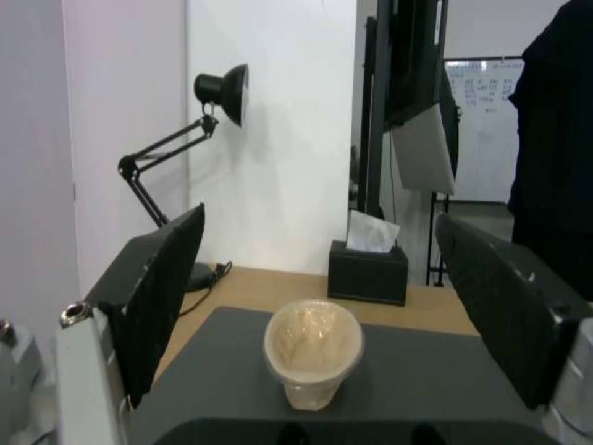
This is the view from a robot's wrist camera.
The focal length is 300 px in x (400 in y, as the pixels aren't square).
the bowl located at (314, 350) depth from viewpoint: 52.6 centimeters.
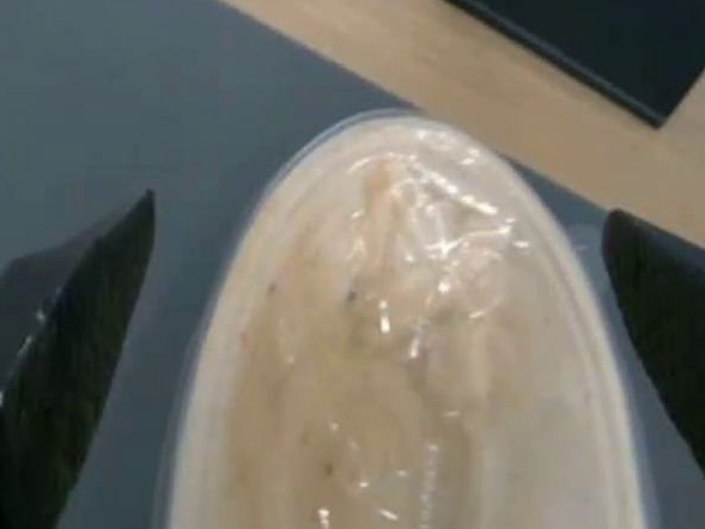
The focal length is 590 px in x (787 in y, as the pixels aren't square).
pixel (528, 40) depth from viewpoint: 44.8 centimeters.
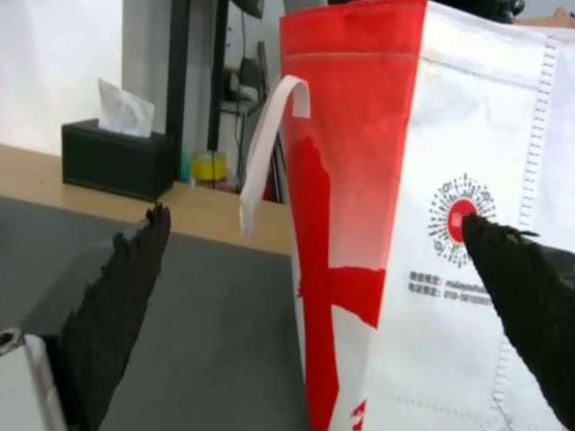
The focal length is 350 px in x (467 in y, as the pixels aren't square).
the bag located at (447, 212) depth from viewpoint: 22.6 centimeters.
